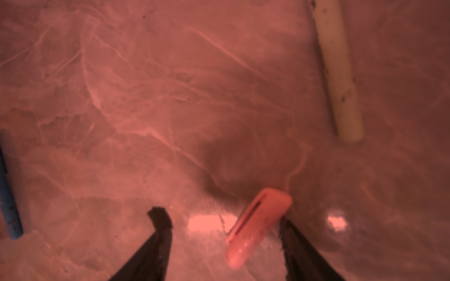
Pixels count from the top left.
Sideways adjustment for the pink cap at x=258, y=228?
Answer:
22 millimetres to the right
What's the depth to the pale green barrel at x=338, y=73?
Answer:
75 millimetres
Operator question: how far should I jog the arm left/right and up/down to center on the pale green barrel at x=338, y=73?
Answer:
55 millimetres to the right, 80 millimetres up
